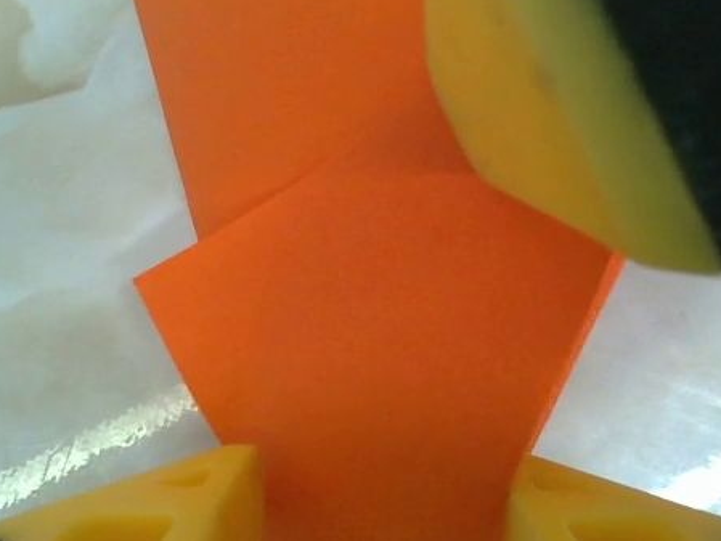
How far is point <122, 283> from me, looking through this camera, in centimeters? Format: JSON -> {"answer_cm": 11.2}
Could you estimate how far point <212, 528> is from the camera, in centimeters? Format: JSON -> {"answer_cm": 7.0}
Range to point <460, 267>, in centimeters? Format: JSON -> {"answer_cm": 8.7}
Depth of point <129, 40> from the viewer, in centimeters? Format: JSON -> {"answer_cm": 11.6}
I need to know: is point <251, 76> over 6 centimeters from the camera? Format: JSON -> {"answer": true}
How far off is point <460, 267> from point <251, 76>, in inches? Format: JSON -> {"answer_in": 2.0}
